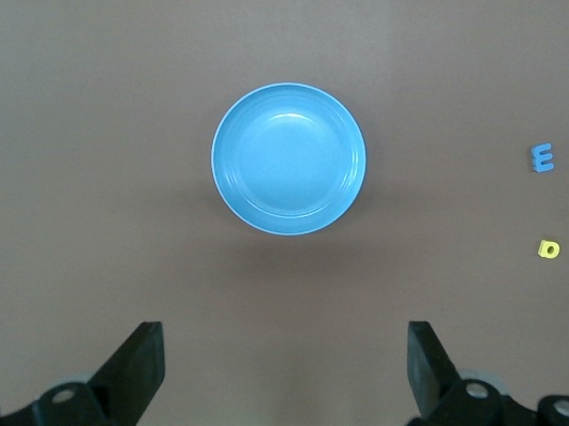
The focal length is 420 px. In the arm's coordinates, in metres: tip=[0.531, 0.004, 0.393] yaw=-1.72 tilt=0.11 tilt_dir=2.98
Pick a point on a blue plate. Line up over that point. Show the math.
Blue plate: at (287, 173)
Where the gripper would land: (305, 161)
Gap right in the image: about -0.024 m
Gap up in the image: about -0.016 m
Image right, in the arm's axes = (cos(yaw), sin(yaw)) = (cos(-1.72), sin(-1.72)) = (-0.149, -0.989)
Image up, in the arm's axes = (-sin(yaw), cos(yaw)) = (0.989, -0.149)
Move = gap right * image right + gap up * image up = -0.024 * (-0.149, -0.989) + (-0.016) * (0.989, -0.149) = (-0.012, 0.026) m
New position = tip + move = (0.531, 0.004) + (-0.012, 0.026) = (0.519, 0.030) m
Distance to move = sqrt((-0.012)^2 + 0.026^2) = 0.029 m
Already lined up (within 0.02 m)? 0.029 >= 0.02, so no
